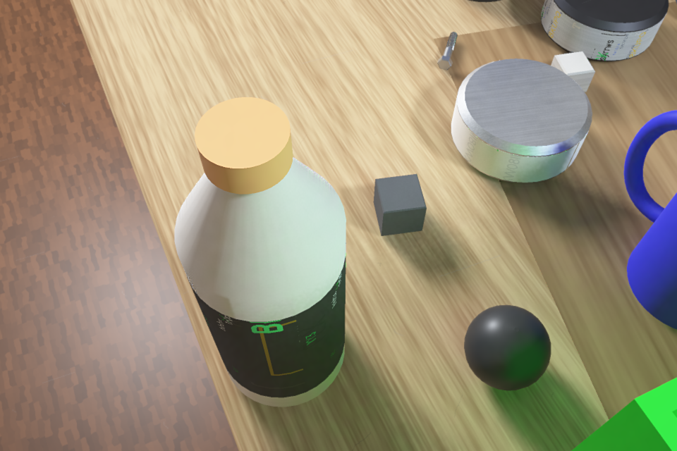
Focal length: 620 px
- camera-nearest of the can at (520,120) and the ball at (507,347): the ball
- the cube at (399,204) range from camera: 36.2 cm
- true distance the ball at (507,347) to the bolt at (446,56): 24.0 cm
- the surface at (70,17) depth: 181.1 cm
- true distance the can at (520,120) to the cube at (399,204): 9.6 cm
